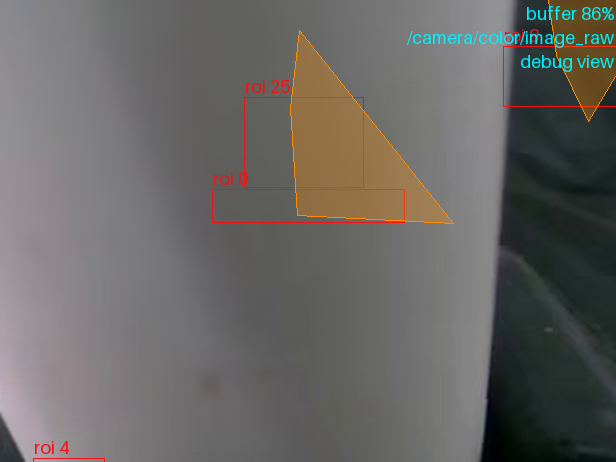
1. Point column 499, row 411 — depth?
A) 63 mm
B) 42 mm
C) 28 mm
A)
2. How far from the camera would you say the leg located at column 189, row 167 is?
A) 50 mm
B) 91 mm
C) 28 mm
A)
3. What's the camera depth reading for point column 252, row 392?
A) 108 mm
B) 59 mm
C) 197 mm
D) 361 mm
B)
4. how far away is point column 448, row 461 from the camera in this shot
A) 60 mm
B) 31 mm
A)
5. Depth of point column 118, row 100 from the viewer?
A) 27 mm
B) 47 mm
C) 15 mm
B)
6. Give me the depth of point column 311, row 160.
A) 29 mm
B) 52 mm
B)
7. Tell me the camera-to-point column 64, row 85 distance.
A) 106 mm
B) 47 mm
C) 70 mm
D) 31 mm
B)
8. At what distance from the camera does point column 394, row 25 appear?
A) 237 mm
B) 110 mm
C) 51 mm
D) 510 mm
C)
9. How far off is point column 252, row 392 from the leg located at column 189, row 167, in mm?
19 mm
